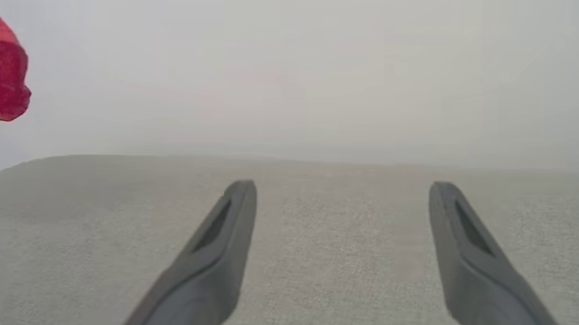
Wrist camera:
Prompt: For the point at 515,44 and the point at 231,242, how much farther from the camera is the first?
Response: I'd say 42.5 cm.

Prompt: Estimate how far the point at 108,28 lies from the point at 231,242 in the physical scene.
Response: approx 73.2 cm

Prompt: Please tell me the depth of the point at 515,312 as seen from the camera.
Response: It's roughly 7.1 cm from the lens.

